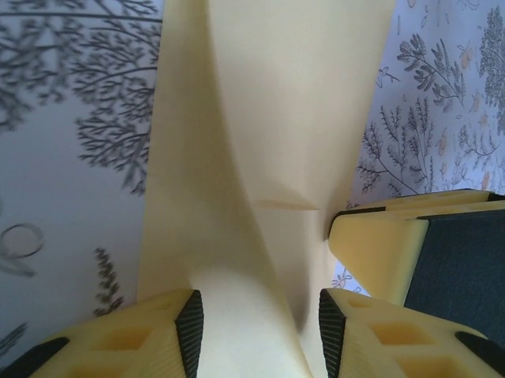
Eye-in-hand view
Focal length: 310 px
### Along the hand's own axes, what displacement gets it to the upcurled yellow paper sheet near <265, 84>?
0.1 centimetres to the right; 5.9 centimetres up; 3.6 centimetres forward

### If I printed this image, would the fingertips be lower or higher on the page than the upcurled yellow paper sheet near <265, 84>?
lower

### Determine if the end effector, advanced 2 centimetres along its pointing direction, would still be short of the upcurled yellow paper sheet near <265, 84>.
yes

